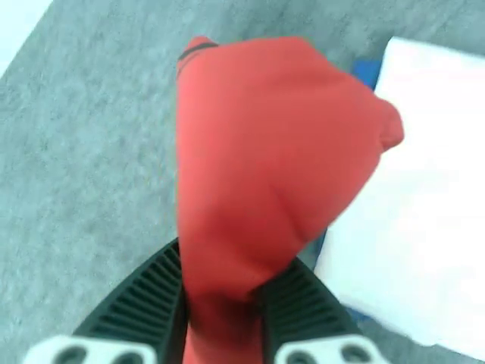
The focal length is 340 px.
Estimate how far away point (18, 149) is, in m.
0.332
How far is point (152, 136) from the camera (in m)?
0.293
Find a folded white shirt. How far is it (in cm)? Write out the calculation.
Pixel: (417, 197)
Edges: (400, 39), (400, 332)
Apparent span = 332 - 39 = 293 px
Actual span ≈ 18.9 cm
Depth = focal length · actual span / apparent span = 340 · 18.9 / 293 = 21.9 cm
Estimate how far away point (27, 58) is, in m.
0.337
